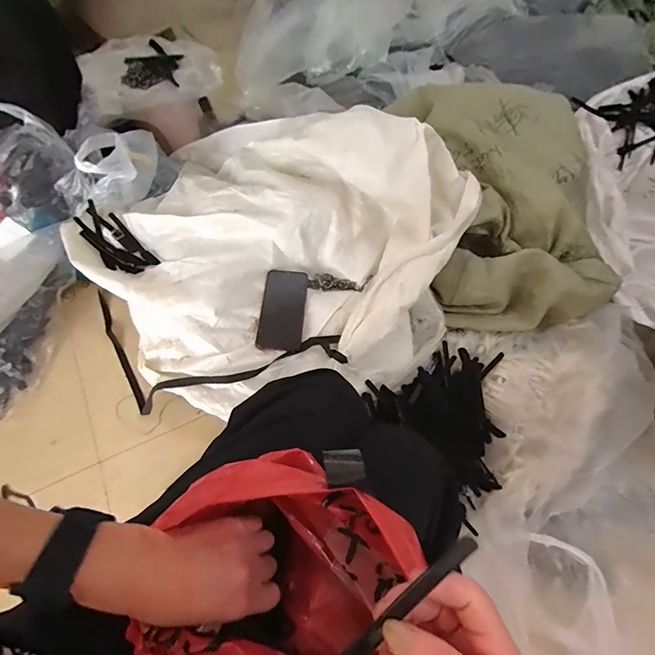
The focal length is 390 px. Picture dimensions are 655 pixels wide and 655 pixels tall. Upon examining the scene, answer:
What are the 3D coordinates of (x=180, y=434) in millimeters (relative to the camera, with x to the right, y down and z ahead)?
(-285, 207, 765)

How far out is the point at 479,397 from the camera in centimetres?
69.0

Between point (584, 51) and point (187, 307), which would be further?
point (584, 51)

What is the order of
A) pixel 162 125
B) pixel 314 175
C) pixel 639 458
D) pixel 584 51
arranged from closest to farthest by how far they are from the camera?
pixel 639 458 → pixel 314 175 → pixel 162 125 → pixel 584 51

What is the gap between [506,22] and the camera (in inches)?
44.66

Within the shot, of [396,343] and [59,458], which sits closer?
[396,343]

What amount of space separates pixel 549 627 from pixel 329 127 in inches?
35.85

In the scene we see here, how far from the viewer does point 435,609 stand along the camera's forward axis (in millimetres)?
226

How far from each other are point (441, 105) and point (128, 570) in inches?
37.85

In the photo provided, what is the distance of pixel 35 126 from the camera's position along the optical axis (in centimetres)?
69.1

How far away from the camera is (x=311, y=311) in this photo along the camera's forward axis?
2.310 feet

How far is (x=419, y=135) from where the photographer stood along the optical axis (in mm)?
671

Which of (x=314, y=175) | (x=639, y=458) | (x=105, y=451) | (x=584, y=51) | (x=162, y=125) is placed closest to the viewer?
(x=639, y=458)

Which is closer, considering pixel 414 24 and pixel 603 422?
pixel 603 422

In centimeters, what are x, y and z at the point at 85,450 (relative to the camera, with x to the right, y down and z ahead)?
(-55.8, 28.4, 90.9)

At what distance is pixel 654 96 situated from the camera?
988 mm

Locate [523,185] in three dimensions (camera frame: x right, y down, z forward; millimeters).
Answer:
(351, -253, 705)

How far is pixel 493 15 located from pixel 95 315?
1.32 meters

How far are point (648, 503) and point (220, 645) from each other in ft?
2.11

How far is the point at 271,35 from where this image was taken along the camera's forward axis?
1.06 metres

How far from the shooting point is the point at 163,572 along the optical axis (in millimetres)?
262

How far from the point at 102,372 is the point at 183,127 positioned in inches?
25.86

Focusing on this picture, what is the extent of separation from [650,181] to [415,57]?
26.17 inches
